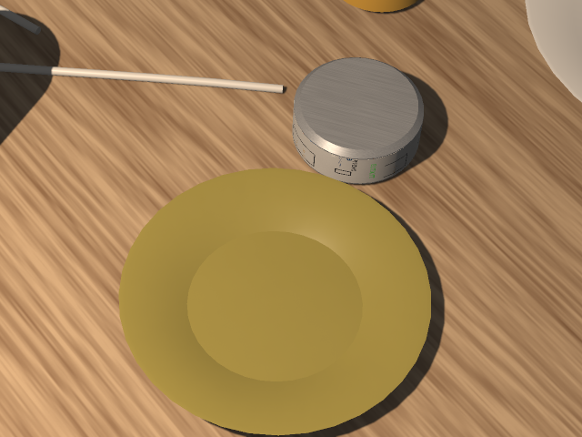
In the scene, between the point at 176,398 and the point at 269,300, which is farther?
the point at 269,300

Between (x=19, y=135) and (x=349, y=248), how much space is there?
0.234 metres

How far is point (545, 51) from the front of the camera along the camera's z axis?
97.9 cm

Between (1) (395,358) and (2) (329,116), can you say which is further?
(2) (329,116)

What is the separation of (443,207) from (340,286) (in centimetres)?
9.4

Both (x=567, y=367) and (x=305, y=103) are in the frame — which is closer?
(x=567, y=367)

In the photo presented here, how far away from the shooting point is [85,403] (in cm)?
83.9

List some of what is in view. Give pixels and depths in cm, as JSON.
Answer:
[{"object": "plate", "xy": [275, 301], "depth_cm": 87.8}]

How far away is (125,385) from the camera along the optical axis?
2.777 feet

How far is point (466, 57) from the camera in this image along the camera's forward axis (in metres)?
1.002

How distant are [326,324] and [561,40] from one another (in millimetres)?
279

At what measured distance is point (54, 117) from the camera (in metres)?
0.959

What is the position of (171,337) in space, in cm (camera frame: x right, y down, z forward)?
(-7.1, 7.1, 85.5)

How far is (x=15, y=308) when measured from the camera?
0.874m

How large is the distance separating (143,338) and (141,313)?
0.057 feet

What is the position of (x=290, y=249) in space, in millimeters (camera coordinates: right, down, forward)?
(0, 20, 900)

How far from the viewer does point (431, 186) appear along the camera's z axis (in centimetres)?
93.8

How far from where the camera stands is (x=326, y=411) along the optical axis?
32.53 inches
